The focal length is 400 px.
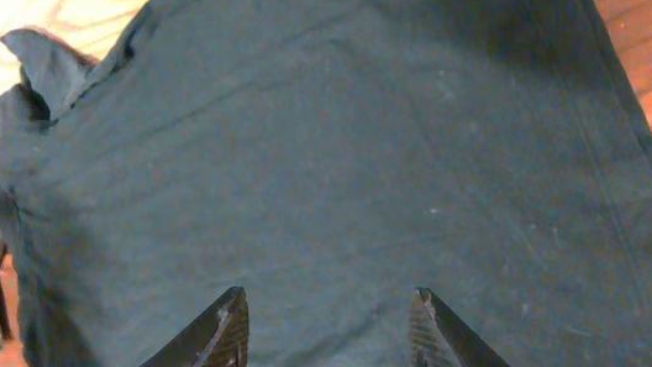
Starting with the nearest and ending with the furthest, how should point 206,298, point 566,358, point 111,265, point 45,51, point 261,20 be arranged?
point 566,358
point 261,20
point 206,298
point 111,265
point 45,51

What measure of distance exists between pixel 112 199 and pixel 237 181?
14.3cm

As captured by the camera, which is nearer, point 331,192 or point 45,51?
point 331,192

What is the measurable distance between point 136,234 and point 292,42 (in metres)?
0.219

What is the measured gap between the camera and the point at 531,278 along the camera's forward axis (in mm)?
231

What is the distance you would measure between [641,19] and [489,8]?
0.077m

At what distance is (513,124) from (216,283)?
0.246 metres

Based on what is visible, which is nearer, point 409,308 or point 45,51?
point 409,308

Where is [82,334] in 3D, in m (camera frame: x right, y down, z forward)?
(-0.237, 0.147, 0.393)

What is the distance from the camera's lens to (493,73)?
0.779 feet

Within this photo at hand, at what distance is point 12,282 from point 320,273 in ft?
1.225

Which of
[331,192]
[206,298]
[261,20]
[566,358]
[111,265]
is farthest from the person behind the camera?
[111,265]

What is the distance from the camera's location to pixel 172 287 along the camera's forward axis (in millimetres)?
345

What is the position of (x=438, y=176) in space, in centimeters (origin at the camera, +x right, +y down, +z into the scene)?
(7.1, -0.5, 25.1)

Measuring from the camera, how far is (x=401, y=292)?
26.2 centimetres

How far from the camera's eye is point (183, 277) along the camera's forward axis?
339mm

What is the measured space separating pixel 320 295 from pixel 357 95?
14.3cm

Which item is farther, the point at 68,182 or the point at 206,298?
the point at 68,182

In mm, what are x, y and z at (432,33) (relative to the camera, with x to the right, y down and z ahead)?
(68, -95, 252)

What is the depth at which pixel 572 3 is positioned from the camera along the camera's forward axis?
0.220 meters

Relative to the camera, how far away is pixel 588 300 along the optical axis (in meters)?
0.219

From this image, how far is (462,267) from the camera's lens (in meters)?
0.246

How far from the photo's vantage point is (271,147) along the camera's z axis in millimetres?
302
